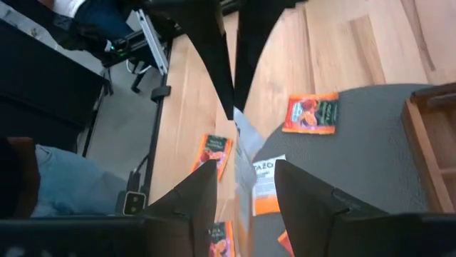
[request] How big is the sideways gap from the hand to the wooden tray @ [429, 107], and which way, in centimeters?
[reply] Roughly 21.9 centimeters to the right.
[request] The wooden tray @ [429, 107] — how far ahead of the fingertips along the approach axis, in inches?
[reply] 6.1 inches.
